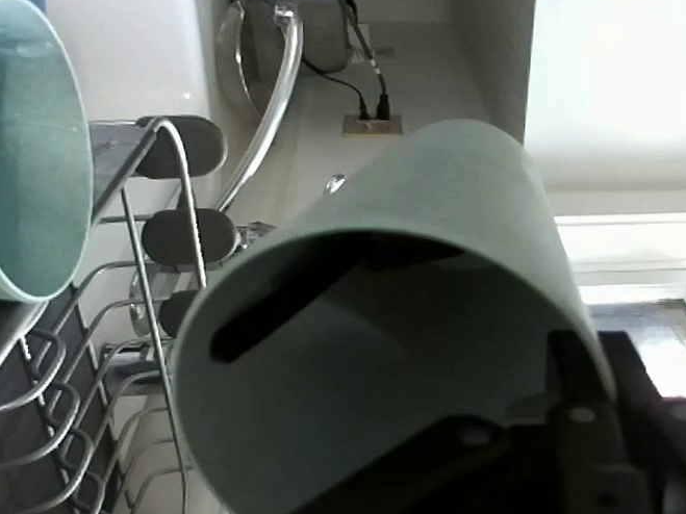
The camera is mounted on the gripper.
what depth is the spot at (195,234) at
Measure in mm. Roughly 515 mm from the viewpoint.
From the camera's point of view, which is nearer: the spot at (141,461) or the spot at (90,65)? Should be the spot at (141,461).
How far off is the spot at (175,311) from whoever took this picture? Measure in mm. Estimated at 549 mm.
Where along the depth axis is the spot at (269,431), counting from the camera? Measure in mm. The spot at (269,431) sits about 176 mm away.
The spot at (117,44) vs the spot at (398,343): is the first one farther from the camera? Yes.
